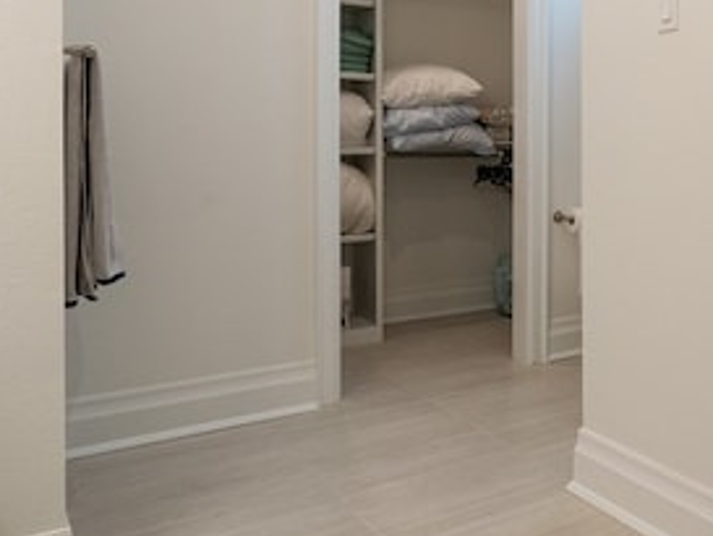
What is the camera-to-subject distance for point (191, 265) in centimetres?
265

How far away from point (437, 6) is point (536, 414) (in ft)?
7.68

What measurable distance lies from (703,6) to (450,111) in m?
2.11

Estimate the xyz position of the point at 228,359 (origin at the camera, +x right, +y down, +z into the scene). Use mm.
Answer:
(-392, 286, 2721)

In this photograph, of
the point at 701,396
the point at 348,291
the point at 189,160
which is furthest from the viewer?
the point at 348,291

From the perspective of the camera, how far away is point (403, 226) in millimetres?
4008

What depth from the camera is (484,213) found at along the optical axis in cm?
416

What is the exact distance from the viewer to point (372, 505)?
2060mm

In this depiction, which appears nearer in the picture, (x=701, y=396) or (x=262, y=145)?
(x=701, y=396)

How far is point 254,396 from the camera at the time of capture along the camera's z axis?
108 inches

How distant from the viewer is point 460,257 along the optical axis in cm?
414

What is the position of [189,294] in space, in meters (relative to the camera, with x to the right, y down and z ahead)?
(-0.51, 0.07, 2.65)

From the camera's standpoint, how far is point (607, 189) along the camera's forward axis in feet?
6.05

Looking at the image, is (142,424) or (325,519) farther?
(142,424)

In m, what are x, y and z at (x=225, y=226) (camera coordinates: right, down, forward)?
(-0.41, -0.16, 2.67)

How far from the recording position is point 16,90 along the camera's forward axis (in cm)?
159

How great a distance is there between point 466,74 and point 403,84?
0.56 metres

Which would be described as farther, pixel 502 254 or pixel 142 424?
pixel 502 254

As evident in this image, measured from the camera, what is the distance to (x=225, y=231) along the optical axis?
267cm

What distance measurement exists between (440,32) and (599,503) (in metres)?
2.76

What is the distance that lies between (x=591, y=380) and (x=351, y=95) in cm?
197

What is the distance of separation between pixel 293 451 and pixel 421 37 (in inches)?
92.2

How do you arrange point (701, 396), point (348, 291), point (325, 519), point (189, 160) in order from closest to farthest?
1. point (701, 396)
2. point (325, 519)
3. point (189, 160)
4. point (348, 291)
